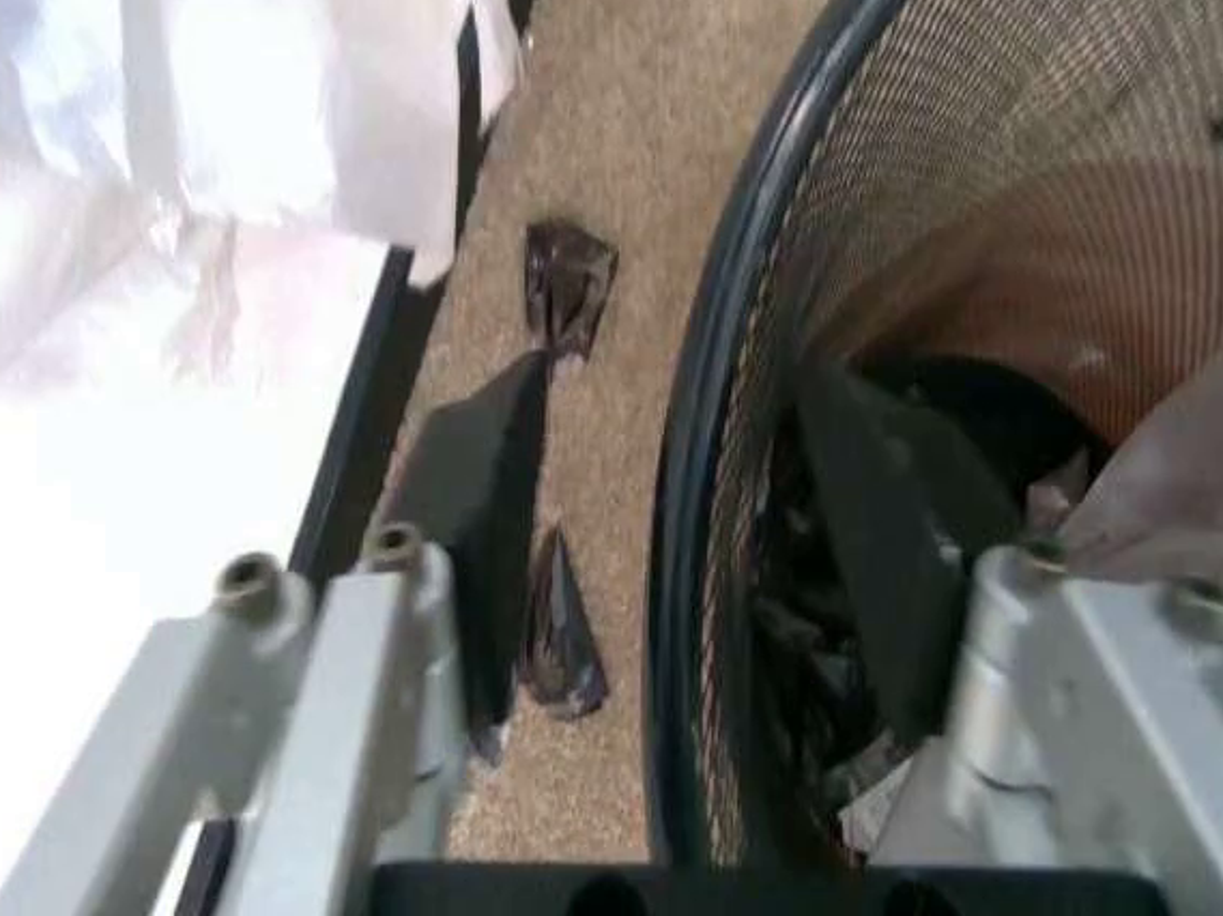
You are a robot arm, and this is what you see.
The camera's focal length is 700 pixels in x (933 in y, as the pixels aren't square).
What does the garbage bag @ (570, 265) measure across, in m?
approximately 0.046 meters
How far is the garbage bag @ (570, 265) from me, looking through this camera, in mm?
approximately 382 millimeters
